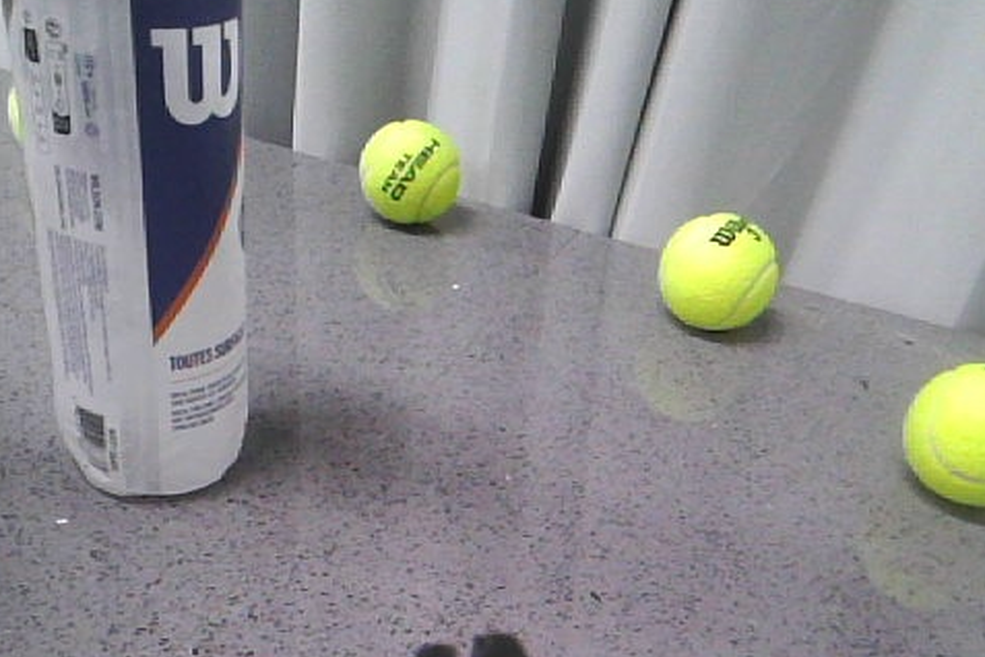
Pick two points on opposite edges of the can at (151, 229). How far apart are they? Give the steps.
Actual size ≈ 6.7 cm
Edge pixels: (37, 231), (241, 228)
Size in pixels = √((241 - 37)² + (231 - 228)²) = 204 px
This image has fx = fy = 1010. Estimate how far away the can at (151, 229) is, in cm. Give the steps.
Distance from the camera = focal length × actual size / size in pixels = 1010 × 6.7 / 204 = 33.2 cm
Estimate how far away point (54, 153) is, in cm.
32.5
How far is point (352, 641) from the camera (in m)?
0.364
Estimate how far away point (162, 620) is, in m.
0.361
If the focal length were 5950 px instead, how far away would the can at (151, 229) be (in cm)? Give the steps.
Distance from the camera = focal length × actual size / size in pixels = 5950 × 6.7 / 204 = 195.4 cm
